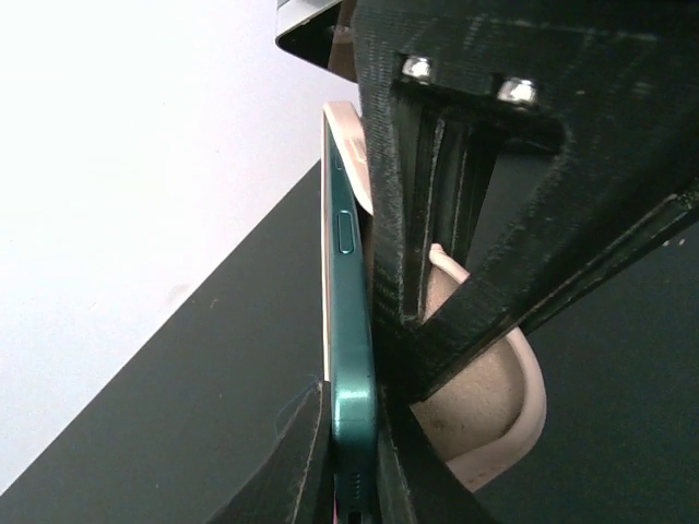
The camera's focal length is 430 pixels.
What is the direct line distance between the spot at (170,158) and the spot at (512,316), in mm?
529 millimetres.
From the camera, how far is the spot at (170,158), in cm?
51.9 centimetres.
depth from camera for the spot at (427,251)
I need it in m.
0.093 metres.
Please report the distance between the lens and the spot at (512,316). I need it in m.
0.072 metres.
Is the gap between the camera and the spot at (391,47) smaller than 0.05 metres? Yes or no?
No.
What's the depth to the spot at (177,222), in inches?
21.3 inches.
